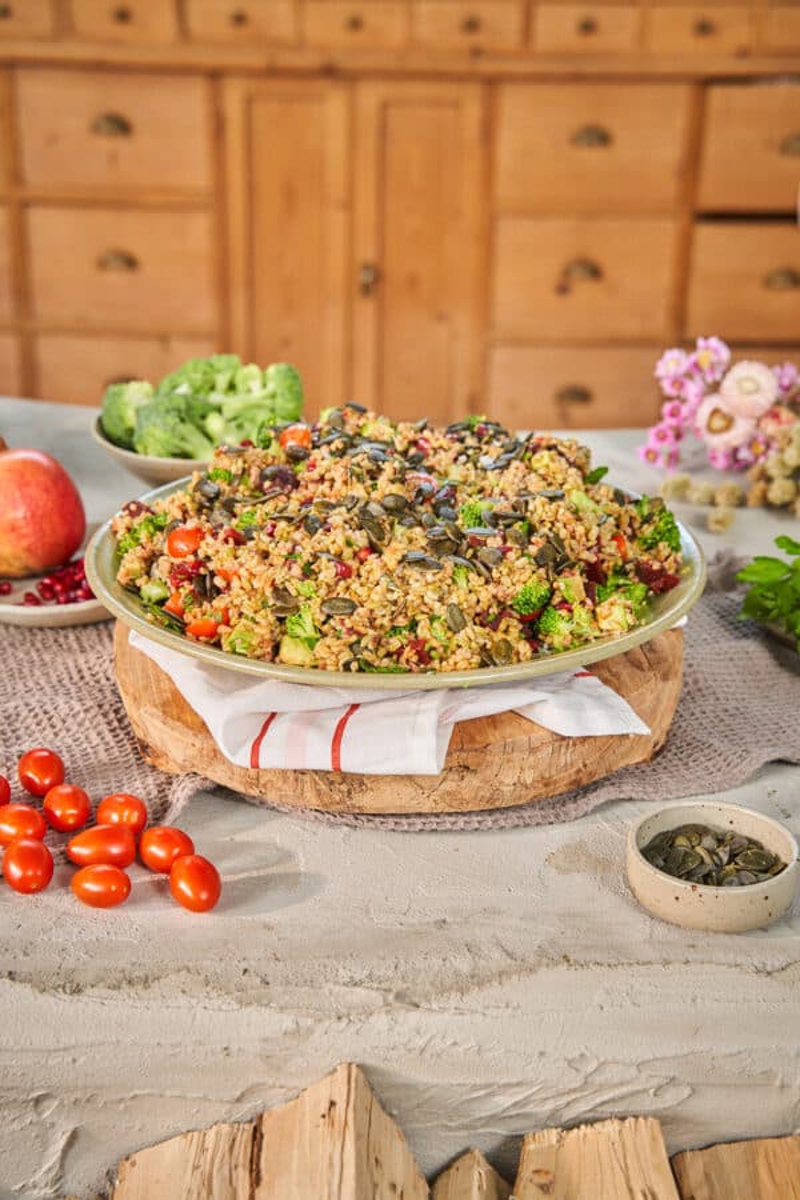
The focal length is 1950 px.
Check the length of the freekeh salad. Answer in meters. Just the number.
=> 0.35
Give me a length estimate for the white bowl of broccoli at pixel (194, 414). Answer in meters. Just the number.
=> 0.17
Report the point-to-point distance between the white bowl of broccoli at pixel (194, 414) and the freekeh salad at pixel (396, 548). Answer in meters. Just the number.
=> 0.41
So how far away from us is the white bowl of broccoli at pixel (194, 414) in this picture? Answer in meters. Just the number.
=> 1.54
